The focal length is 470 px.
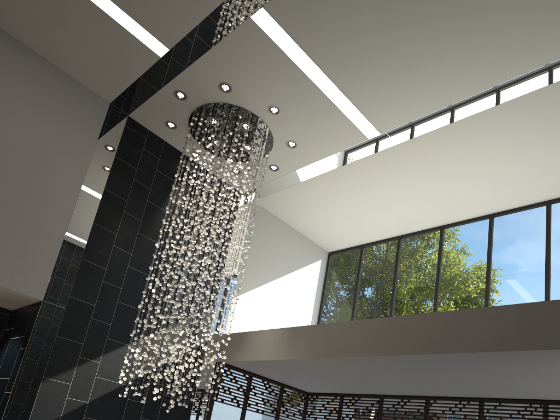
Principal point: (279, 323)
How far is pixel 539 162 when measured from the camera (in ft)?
21.5

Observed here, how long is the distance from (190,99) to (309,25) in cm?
213

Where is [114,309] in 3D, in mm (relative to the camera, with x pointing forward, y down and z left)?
(6751, -201, 2376)

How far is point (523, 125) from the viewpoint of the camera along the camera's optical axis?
5.98 m

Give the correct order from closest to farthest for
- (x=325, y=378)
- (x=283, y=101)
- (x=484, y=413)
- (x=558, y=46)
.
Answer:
(x=558, y=46), (x=283, y=101), (x=484, y=413), (x=325, y=378)

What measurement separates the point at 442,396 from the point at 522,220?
3094mm

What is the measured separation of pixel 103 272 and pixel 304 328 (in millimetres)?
2972

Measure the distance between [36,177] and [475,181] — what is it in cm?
626

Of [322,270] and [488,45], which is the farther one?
[322,270]

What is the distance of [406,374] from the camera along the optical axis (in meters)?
6.44

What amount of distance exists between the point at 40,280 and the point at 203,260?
2.11m

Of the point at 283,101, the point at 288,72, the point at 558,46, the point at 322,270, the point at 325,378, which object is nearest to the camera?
the point at 558,46

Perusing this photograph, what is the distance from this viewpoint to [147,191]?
7.29 metres

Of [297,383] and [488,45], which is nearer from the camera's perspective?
[488,45]

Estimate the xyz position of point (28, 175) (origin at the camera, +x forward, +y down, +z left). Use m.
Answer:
(6.07, -1.91, 3.24)

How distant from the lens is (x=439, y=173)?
7169 millimetres

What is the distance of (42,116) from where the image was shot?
20.5ft

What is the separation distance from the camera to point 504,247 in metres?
7.59

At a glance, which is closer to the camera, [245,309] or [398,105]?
[398,105]

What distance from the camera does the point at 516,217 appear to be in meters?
7.62

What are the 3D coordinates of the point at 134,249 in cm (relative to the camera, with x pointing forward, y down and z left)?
(705, -110, 218)

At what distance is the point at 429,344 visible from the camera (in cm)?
533

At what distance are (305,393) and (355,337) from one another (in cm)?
355
